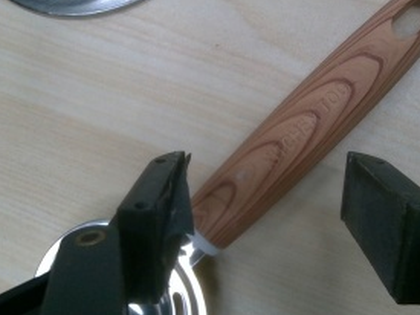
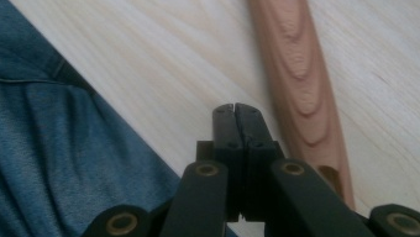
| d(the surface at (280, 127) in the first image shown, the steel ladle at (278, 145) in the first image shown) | 0.7cm |
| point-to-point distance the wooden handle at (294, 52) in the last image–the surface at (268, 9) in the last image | 2.2cm |
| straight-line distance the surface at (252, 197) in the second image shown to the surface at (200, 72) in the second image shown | 7.2cm |
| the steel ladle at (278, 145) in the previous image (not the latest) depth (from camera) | 11.6cm |
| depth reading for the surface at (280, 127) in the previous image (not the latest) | 11.7cm |
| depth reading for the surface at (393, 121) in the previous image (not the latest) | 11.8cm |
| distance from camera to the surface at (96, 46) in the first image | 14.6cm |
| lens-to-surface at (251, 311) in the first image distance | 13.5cm |
